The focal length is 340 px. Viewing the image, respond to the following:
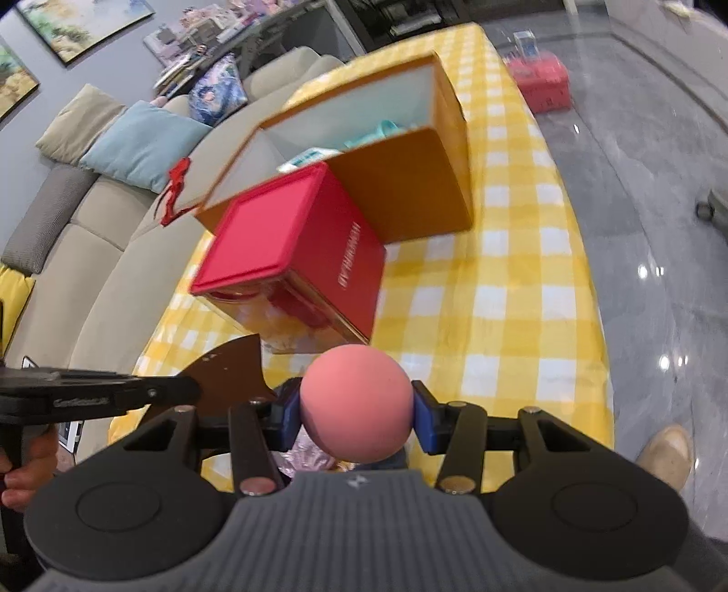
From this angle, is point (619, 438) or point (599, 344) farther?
point (619, 438)

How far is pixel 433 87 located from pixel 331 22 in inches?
99.31

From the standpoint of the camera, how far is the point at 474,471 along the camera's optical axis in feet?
0.216

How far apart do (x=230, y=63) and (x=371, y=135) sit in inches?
50.89

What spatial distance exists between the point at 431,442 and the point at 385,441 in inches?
1.04

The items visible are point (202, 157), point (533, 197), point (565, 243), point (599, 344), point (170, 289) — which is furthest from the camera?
point (202, 157)

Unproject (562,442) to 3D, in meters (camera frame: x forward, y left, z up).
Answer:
(0.076, -0.056, -0.037)

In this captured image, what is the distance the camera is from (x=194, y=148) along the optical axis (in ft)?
3.844

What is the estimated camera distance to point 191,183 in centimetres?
86.9

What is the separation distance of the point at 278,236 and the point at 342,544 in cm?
22.1

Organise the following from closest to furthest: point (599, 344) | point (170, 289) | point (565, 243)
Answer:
point (599, 344)
point (565, 243)
point (170, 289)

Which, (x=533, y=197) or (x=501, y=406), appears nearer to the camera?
(x=501, y=406)

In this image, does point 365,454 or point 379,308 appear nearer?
point 365,454

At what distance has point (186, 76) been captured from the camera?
4.236ft

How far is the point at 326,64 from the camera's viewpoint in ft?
3.888

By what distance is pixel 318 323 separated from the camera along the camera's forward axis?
0.886ft

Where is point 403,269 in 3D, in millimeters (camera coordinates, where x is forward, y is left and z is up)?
(318, -42, 36)

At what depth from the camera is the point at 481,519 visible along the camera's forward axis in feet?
0.162

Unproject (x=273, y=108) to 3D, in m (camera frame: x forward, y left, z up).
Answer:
(0.949, 0.277, 0.647)

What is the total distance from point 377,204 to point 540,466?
268 mm

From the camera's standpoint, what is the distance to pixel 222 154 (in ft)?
2.915

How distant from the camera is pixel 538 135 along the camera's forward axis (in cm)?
32.9

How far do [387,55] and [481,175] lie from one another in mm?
678
